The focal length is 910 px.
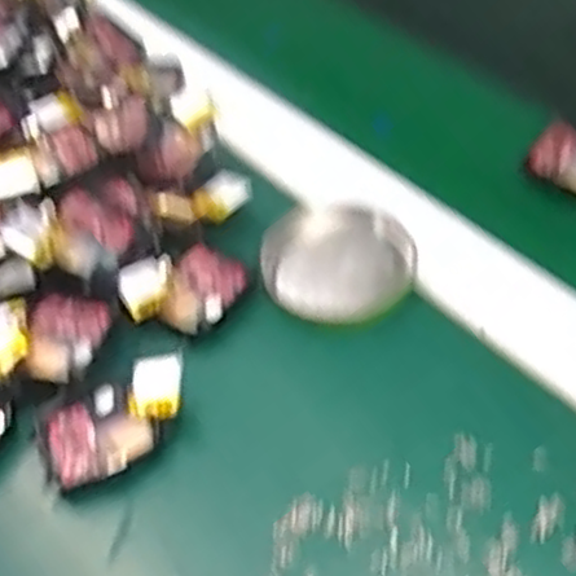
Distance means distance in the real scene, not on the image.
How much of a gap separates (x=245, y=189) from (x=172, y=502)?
15.0 cm

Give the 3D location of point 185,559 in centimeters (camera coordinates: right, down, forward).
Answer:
(-3.4, 9.2, 31.4)

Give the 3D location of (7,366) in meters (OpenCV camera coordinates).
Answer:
(-0.107, 0.030, 0.356)

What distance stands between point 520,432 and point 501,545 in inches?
1.76

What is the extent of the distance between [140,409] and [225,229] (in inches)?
3.87

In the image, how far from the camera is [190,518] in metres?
0.323

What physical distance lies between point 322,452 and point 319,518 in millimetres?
25

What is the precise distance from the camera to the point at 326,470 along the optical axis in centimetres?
33.1

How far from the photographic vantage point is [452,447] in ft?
1.089

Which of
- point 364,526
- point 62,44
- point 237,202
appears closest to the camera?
point 364,526

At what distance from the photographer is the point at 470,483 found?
32.3 cm

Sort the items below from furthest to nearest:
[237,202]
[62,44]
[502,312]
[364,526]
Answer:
1. [62,44]
2. [237,202]
3. [502,312]
4. [364,526]

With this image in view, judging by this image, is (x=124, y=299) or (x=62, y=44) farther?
(x=62, y=44)

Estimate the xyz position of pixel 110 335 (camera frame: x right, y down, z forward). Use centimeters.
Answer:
(-7.0, 1.9, 36.8)

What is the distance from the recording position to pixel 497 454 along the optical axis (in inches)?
12.92

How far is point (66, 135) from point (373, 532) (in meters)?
0.227

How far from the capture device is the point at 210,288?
1.274ft

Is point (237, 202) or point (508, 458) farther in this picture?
point (237, 202)

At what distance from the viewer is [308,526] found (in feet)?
1.049

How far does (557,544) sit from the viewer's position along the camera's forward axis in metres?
0.306

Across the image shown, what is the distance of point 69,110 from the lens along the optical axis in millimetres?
429

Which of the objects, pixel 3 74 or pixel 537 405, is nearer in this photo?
pixel 537 405
